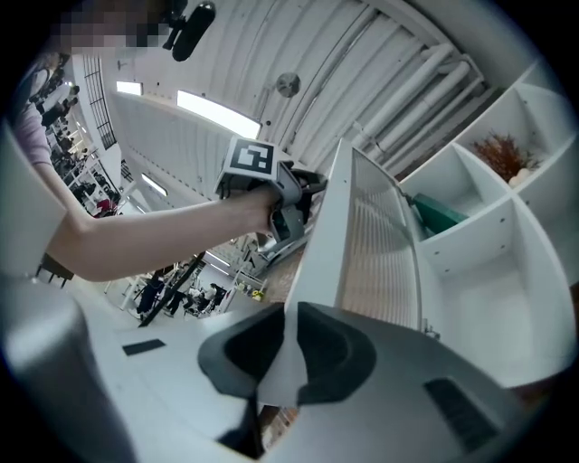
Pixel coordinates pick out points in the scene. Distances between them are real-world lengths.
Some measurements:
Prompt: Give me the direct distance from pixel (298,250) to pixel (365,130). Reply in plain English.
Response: A string stretched from pixel (298,250) to pixel (365,130) would measure 73.0 inches.

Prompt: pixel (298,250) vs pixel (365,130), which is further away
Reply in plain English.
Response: Between pixel (298,250) and pixel (365,130), the more distant from the lens is pixel (298,250).

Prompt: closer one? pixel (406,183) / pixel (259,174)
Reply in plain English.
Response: Comparing pixel (406,183) and pixel (259,174), the smaller distance from the camera belongs to pixel (259,174).

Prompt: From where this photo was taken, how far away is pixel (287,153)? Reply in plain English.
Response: Seen from the camera, pixel (287,153) lies at a depth of 60.6 inches.

